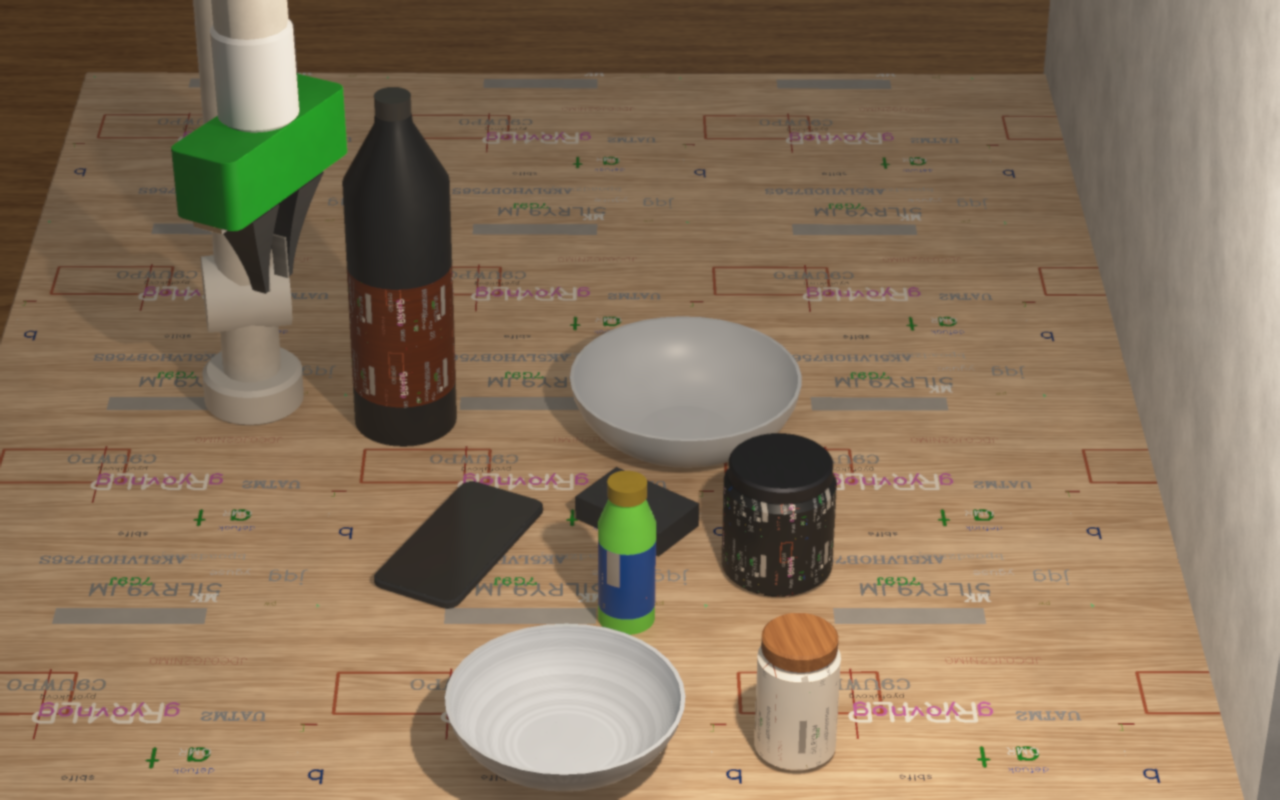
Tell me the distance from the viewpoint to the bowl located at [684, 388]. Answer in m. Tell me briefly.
Maybe 2.60 m.
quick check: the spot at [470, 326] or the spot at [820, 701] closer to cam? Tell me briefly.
Pretty sure it's the spot at [820, 701].
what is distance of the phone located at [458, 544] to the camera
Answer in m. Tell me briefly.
Somewhere near 2.41 m.
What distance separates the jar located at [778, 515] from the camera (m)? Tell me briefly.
Estimated at 2.31 m.
